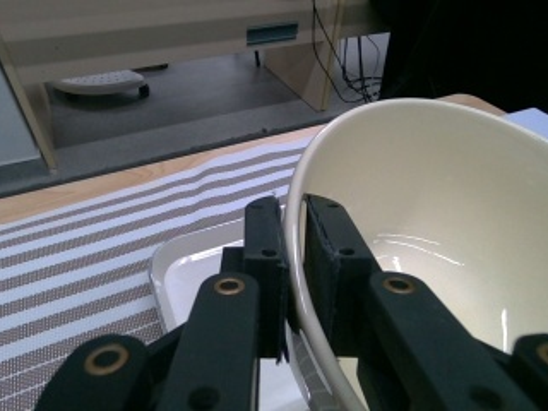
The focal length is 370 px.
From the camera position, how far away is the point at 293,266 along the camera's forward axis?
8.1 centimetres

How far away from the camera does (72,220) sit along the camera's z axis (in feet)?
1.034

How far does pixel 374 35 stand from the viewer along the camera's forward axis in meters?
1.727

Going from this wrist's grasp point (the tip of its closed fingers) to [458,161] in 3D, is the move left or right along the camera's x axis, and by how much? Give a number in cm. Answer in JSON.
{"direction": "right", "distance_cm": 6.0}

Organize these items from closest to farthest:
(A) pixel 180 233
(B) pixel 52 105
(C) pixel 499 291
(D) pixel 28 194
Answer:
(C) pixel 499 291 → (A) pixel 180 233 → (D) pixel 28 194 → (B) pixel 52 105

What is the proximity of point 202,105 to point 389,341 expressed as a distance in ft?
5.726

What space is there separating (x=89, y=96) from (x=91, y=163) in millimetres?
538

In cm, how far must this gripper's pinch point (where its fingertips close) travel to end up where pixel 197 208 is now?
23.2

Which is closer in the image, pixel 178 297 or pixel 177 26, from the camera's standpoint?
pixel 178 297

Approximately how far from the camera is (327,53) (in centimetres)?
155.3

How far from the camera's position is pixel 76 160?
1.345 metres

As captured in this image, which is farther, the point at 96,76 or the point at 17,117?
the point at 96,76

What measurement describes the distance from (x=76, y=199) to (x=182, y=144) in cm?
114.3

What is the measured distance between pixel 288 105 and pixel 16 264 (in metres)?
1.585

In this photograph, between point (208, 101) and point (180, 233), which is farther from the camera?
point (208, 101)

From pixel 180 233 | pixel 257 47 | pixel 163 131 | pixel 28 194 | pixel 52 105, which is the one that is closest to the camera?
pixel 180 233

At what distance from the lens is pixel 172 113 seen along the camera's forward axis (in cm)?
162.4

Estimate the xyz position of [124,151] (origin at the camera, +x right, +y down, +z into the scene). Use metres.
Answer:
(-0.579, -0.208, 1.399)

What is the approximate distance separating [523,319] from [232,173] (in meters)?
0.283

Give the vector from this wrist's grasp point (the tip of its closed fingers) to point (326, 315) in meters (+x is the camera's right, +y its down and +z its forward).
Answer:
(0.008, 0.015, -0.038)

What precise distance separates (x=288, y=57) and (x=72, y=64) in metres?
0.974

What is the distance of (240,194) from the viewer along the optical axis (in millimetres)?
351

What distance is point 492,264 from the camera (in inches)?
5.40

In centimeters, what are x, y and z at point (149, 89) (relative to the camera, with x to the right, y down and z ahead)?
(-59.2, -55.0, 173.2)

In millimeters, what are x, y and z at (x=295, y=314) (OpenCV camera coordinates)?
(4, 23, 78)

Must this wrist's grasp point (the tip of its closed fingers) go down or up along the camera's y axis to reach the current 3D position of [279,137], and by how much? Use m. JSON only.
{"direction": "up", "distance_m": 0.091}

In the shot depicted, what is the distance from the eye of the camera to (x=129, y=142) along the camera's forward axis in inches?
56.89
